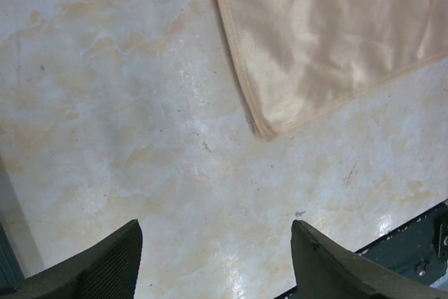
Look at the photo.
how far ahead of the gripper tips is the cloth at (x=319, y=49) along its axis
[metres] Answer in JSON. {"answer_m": 0.171}
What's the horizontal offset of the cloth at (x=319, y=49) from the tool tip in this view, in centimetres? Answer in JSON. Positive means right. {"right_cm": 8.1}
